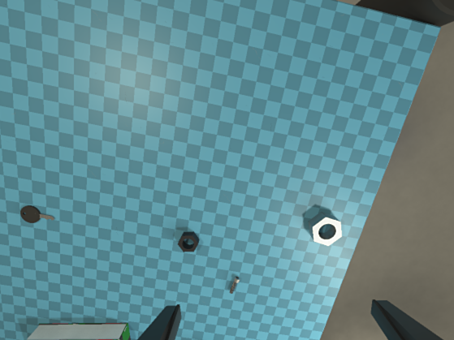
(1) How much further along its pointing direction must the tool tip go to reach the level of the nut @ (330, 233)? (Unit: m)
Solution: Around 0.255 meters
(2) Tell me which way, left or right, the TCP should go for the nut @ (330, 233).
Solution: Right
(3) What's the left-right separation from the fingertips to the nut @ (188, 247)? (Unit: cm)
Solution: 8.8 centimeters left
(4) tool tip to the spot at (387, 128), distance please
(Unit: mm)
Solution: Around 322 millimeters
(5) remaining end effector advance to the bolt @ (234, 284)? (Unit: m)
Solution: Around 0.253 meters
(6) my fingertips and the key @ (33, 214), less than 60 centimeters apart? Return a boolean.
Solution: True
